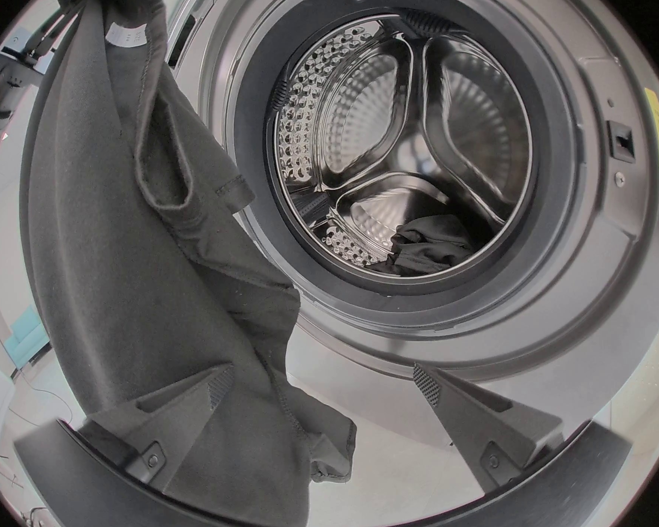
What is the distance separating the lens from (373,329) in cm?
20.0

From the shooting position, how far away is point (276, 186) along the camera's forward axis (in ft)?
0.89

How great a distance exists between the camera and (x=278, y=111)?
208 millimetres

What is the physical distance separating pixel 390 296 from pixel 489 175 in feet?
0.97

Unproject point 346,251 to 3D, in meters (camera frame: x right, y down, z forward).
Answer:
(0.043, -0.029, 0.477)

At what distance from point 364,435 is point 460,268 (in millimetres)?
373

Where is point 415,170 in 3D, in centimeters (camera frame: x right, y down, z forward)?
(17.0, -18.4, 34.6)

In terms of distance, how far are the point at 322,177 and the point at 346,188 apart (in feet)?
0.24

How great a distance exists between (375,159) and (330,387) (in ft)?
1.56

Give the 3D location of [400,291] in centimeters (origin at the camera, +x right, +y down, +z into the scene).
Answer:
(8.6, 3.3, 22.4)

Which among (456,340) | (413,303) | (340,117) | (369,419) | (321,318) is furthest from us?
(340,117)

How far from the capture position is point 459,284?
0.17 metres

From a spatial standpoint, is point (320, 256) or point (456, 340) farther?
point (320, 256)

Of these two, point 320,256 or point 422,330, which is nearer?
point 422,330

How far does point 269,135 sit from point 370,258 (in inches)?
13.96

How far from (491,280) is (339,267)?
0.19m

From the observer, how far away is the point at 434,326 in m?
0.15

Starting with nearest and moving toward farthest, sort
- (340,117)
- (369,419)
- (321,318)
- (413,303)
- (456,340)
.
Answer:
(456,340)
(413,303)
(321,318)
(369,419)
(340,117)

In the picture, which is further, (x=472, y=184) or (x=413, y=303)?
(x=472, y=184)

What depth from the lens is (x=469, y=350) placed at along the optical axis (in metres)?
0.14

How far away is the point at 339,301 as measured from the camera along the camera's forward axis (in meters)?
0.22

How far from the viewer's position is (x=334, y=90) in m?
0.36

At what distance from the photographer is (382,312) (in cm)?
18.9
